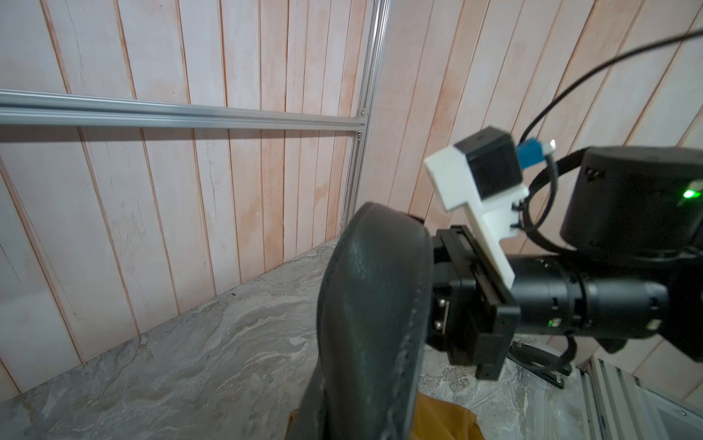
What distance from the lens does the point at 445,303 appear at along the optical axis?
162mm

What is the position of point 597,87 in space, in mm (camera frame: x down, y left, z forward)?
(-252, -491, 478)

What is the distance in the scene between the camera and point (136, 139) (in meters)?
0.361

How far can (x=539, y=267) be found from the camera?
6.58 inches

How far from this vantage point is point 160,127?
1.250ft

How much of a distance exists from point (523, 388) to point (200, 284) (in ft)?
2.204

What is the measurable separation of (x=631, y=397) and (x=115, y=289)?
3.207 feet

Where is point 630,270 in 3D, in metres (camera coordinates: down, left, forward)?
(0.027, -0.185, 0.158)

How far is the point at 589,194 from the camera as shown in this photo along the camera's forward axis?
15.8 cm

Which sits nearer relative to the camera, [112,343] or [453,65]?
[112,343]

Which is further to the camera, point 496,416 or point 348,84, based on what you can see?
point 348,84

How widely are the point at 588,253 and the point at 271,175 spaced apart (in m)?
0.544

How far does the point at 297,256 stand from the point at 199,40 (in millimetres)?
503

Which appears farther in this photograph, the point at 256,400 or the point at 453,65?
the point at 453,65

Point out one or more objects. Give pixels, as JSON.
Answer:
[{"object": "strap", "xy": [372, 304]}]

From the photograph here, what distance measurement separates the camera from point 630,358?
1.737 ft

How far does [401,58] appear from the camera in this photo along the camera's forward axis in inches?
26.13

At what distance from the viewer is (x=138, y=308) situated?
439 mm
